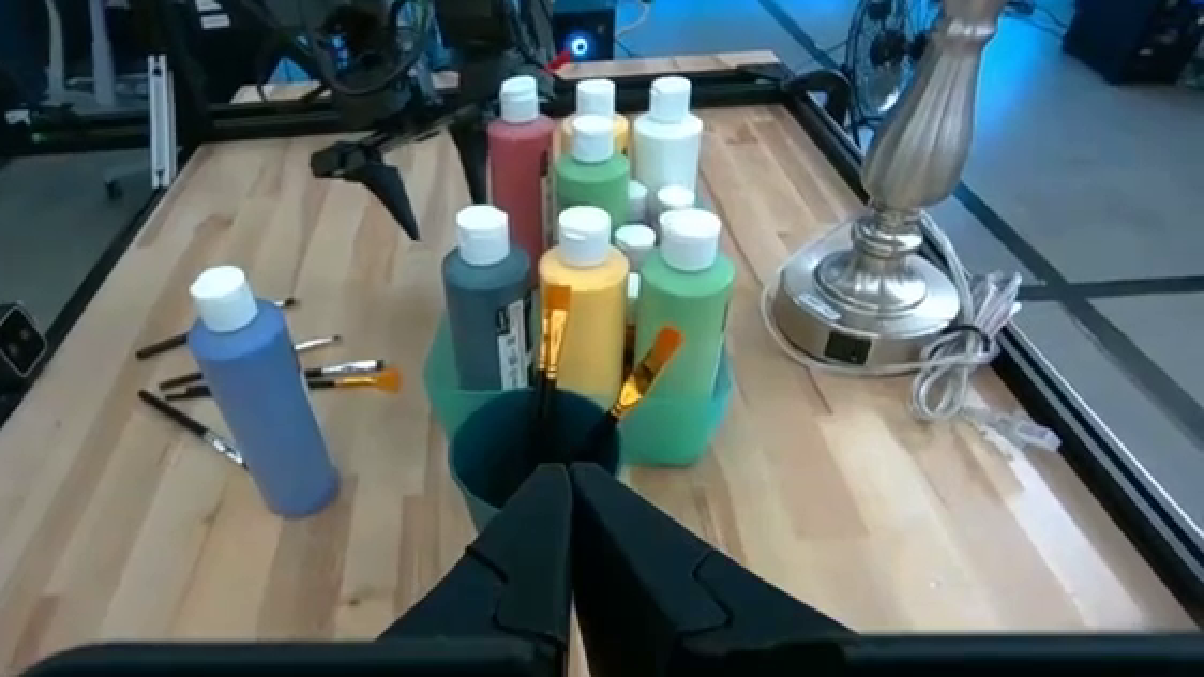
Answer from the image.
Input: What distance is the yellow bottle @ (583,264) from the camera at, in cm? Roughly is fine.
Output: 36 centimeters
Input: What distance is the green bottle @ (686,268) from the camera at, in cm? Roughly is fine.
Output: 36 centimeters
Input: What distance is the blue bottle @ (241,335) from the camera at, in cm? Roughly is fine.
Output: 34 centimeters
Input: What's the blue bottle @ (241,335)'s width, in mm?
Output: 45 millimeters
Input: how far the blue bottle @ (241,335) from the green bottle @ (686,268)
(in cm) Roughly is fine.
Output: 23 centimeters
